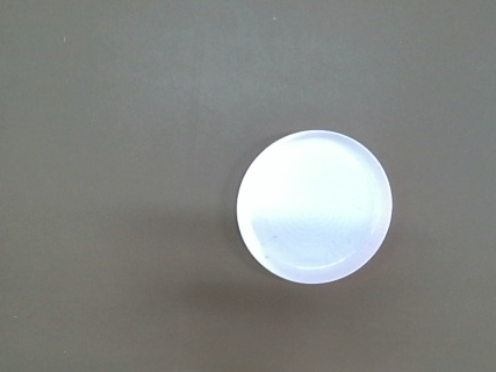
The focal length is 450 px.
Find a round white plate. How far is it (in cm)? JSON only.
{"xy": [314, 202], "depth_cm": 54.3}
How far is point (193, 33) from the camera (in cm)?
50.5
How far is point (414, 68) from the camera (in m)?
0.514
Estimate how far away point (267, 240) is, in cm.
55.2
